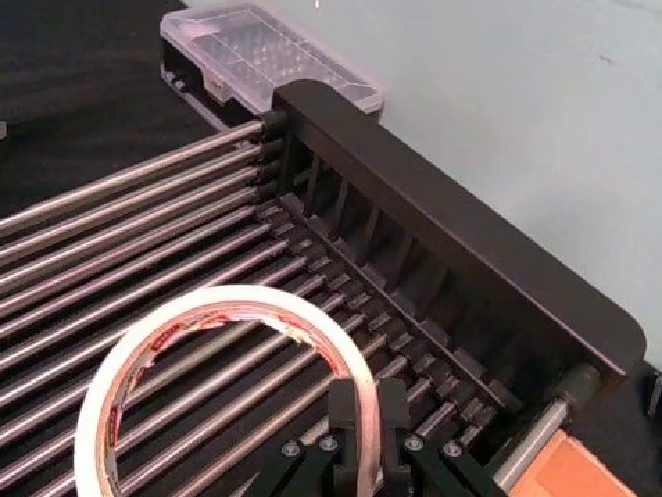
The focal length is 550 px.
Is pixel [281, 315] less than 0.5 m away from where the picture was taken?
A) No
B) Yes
B) Yes
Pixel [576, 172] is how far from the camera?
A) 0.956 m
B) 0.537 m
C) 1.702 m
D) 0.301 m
D) 0.301 m
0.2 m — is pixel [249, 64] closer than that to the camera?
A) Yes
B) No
B) No
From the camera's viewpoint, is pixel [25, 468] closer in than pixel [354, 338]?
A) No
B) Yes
B) Yes
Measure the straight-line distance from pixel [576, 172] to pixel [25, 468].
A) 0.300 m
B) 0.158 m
A) 0.300 m
